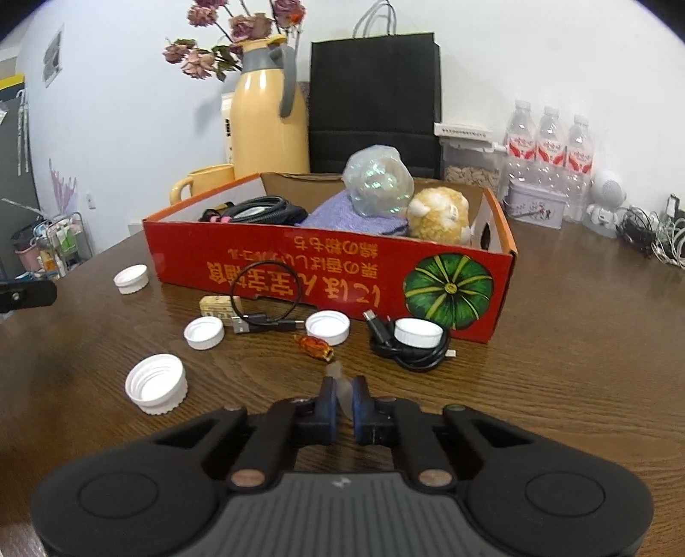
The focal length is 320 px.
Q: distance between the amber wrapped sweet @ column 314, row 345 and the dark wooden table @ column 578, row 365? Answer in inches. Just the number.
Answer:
7.7
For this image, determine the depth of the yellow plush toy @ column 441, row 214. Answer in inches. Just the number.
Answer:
9.6
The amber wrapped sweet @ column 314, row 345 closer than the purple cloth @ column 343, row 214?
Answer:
Yes.
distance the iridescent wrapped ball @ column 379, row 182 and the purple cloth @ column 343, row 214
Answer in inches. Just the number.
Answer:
1.7
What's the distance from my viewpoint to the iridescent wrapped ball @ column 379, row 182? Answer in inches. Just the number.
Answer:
10.5
